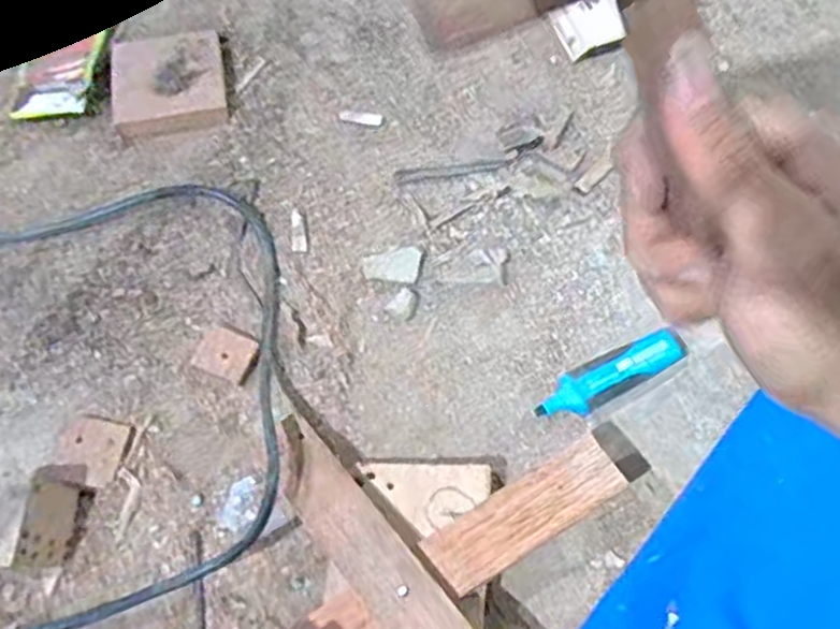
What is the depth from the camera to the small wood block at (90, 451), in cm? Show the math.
Edges: (109, 419), (85, 485)
True size across the view ≈ 4.3 cm
Size in the image = √((109 − 85)² + (485 − 419)²) = 70 px
Focal length ≈ 770 px
Depth = focal length × true size ÷ size in the image = 770 × 4.3 ÷ 70 = 47.3 cm
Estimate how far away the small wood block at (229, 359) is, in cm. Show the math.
Edges: (197, 344), (252, 368)
True size across the view ≈ 3.8 cm
Size in the image = √((252 − 197)² + (368 − 344)²) = 60 px
Depth = focal length × true size ÷ size in the image = 770 × 3.8 ÷ 60 = 48.8 cm
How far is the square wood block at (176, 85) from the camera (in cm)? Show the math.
Edges: (111, 93), (226, 77)
True size across the view ≈ 8.4 cm
Size in the image = √((226 − 111)² + (93 − 77)²) = 116 px
Depth = focal length × true size ÷ size in the image = 770 × 8.4 ÷ 116 = 55.8 cm
